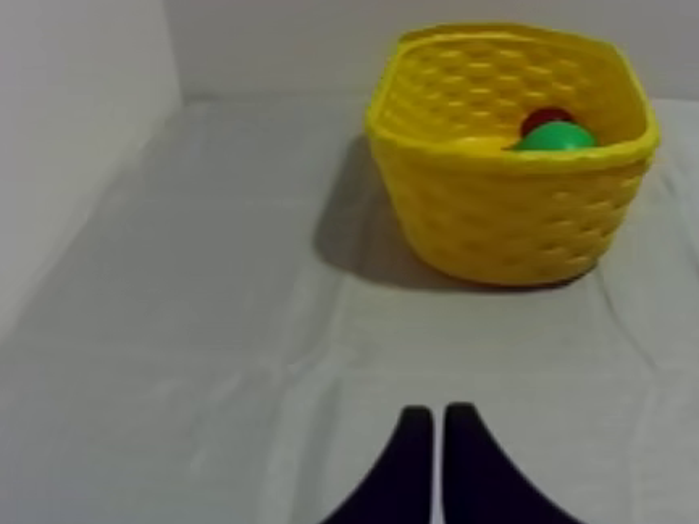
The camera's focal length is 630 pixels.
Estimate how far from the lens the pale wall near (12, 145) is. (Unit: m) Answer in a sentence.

The pale wall near (12, 145) appears at a camera distance of 0.451 m.

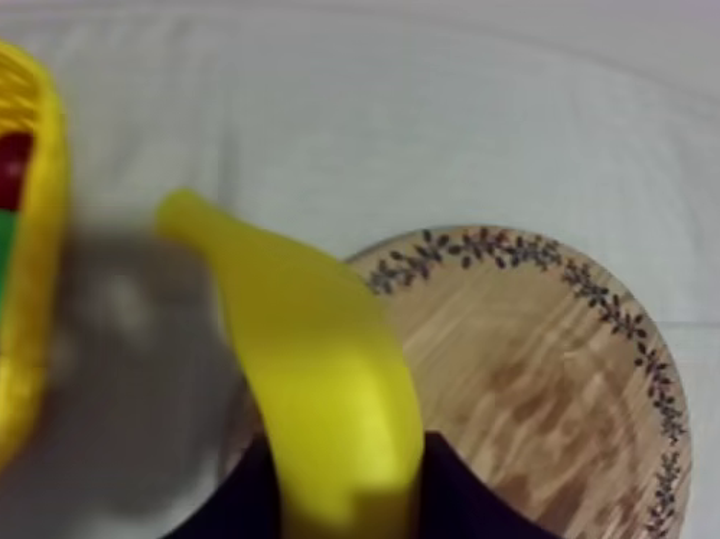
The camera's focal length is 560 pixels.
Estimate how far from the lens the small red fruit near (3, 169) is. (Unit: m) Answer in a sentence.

The small red fruit near (3, 169) appears at a camera distance of 0.282 m.

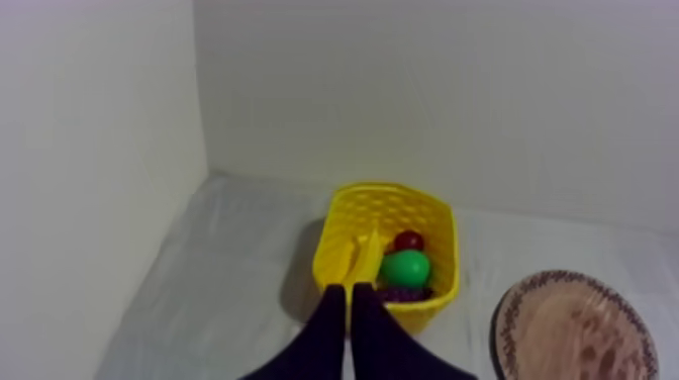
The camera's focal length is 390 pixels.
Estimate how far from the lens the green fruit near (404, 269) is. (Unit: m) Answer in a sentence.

The green fruit near (404, 269) appears at a camera distance of 0.573 m.

